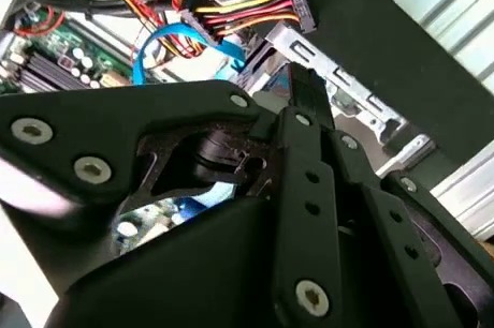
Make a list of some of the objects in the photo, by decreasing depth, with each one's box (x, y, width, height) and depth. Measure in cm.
green circuit board: [30, 23, 101, 55]; 34.5 cm
blue flat cable: [132, 24, 113, 62]; 25.1 cm

